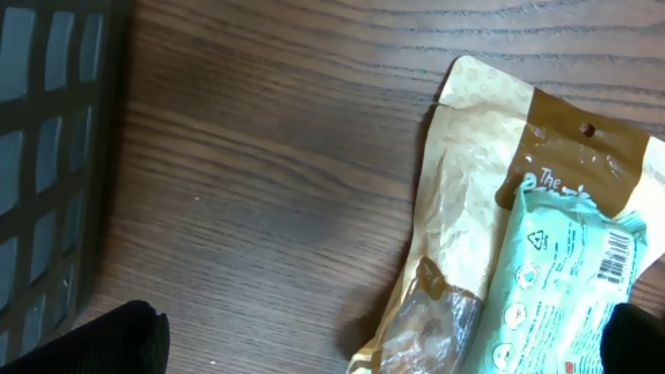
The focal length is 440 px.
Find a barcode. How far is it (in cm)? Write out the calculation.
Pixel: (616, 258)
Edges: (609, 281), (621, 235)
Apparent size = sqrt((621 - 609)^2 + (281 - 235)^2) = 48 px
True size: about 2.3 cm
Distance from the camera = focal length * true size / apparent size = 440 * 2.3 / 48 = 21.1 cm
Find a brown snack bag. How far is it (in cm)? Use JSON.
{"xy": [513, 138], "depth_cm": 21.4}
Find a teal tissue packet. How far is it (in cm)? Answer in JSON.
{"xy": [572, 256], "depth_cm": 20.5}
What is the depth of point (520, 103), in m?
0.220
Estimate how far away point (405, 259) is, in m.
0.249
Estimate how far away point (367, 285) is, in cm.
25.3
